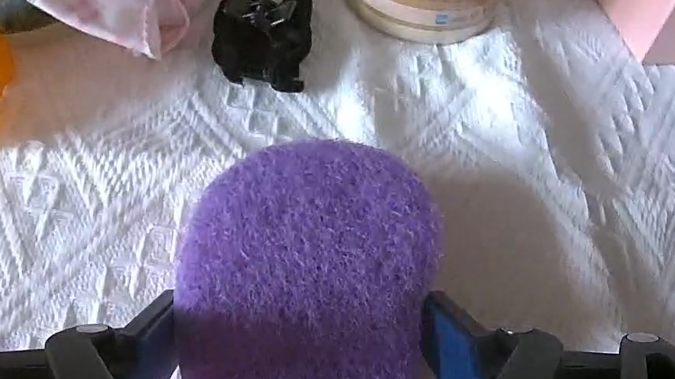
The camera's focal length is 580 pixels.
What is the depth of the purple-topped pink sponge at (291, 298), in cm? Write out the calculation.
Physical span ≈ 5.6 cm
Edge pixels: (175, 294), (422, 303)
Apparent span = √((422 − 175)² + (303 − 294)²) = 247 px
Depth = focal length × physical span ÷ apparent span = 580 × 5.6 ÷ 247 = 13.1 cm
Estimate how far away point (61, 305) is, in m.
0.150
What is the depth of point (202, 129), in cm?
19.0
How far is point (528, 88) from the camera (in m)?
0.209
